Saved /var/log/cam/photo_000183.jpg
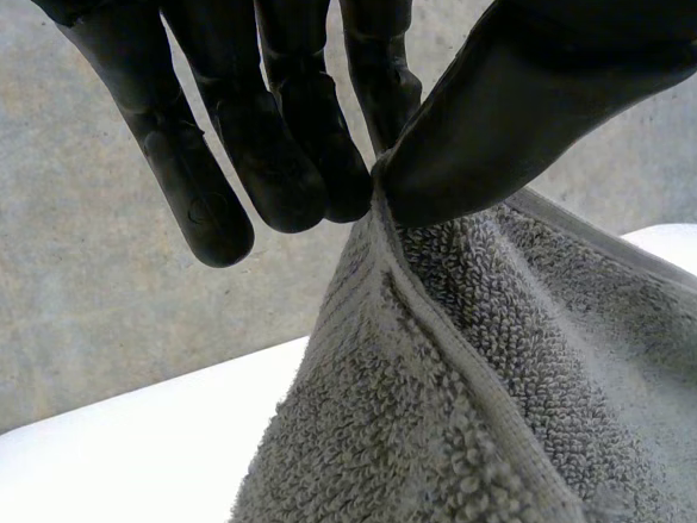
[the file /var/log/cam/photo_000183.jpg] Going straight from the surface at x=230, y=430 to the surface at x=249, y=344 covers 0.211 metres.
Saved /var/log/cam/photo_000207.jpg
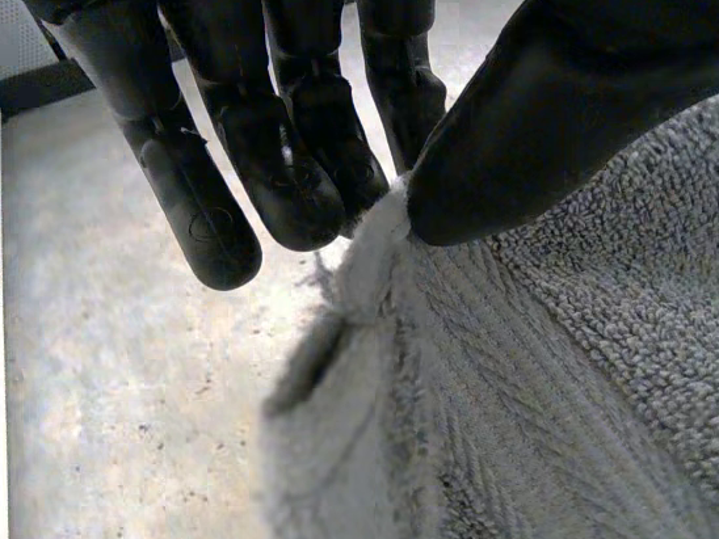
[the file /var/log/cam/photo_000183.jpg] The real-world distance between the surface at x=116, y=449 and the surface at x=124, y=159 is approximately 0.358 metres.
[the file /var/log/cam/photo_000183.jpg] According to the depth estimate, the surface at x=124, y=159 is 0.617 metres from the camera.
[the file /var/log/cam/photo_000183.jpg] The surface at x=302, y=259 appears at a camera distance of 0.712 metres.
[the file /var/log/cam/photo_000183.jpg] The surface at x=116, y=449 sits 0.513 metres from the camera.
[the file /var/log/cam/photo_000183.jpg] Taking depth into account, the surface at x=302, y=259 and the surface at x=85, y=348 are 0.319 metres apart.
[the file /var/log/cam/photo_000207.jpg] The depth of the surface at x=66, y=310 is 0.718 metres.
